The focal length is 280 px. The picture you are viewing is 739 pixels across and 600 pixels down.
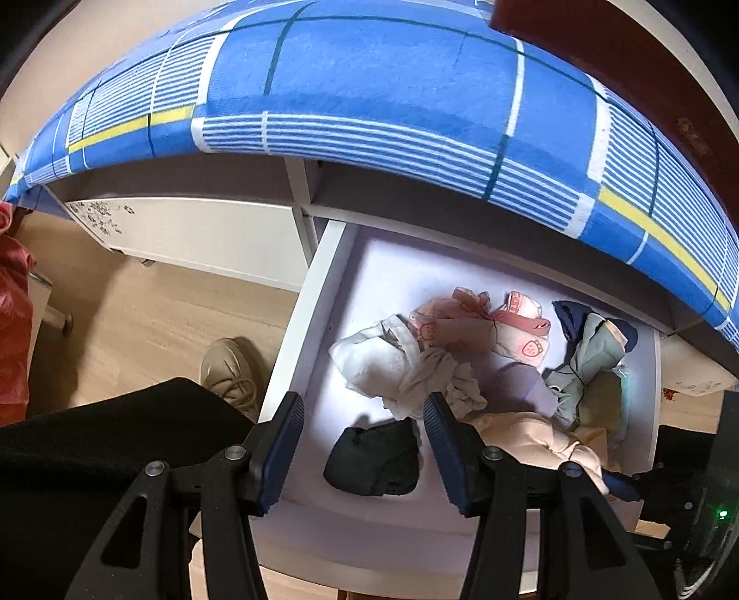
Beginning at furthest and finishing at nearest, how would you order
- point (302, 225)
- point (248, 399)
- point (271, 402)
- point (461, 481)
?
1. point (248, 399)
2. point (302, 225)
3. point (271, 402)
4. point (461, 481)

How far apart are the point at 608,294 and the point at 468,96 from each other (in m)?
0.26

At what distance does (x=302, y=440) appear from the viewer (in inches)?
9.96

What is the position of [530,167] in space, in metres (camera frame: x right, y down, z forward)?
(0.062, -0.057, 0.082)

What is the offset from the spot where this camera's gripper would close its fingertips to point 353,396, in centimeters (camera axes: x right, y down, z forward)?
(-1.1, 3.9, 13.7)

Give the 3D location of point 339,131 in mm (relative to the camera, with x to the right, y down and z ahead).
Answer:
(-10, -71, 90)

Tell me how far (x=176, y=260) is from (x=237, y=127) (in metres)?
0.36

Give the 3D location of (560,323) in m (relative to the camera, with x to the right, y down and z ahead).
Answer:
(0.245, 0.003, 0.296)

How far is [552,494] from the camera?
5.7 centimetres

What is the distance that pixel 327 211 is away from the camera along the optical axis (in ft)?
0.76

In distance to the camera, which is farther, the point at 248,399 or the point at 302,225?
the point at 248,399

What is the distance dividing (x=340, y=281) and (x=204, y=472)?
257 millimetres

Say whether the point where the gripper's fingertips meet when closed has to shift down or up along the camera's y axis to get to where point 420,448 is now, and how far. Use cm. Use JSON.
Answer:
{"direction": "down", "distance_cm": 8.8}

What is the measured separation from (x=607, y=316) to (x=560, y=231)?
1.102ft

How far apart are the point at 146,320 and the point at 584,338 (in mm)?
714

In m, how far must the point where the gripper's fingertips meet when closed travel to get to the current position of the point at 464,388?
0.13

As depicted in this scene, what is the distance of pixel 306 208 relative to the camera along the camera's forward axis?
232 millimetres

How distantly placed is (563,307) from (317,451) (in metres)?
0.33

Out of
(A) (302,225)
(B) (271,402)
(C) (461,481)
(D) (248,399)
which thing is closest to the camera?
(C) (461,481)

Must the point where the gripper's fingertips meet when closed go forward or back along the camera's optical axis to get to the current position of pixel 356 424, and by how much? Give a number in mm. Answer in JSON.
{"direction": "forward", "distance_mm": 129}

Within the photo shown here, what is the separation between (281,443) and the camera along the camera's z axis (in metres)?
0.08

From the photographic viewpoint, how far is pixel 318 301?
23.1 cm

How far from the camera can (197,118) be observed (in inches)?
3.53

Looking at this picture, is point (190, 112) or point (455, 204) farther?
point (455, 204)

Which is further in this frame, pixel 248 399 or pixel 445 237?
pixel 248 399

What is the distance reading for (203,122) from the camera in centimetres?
9.1

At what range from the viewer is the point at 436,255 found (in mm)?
319
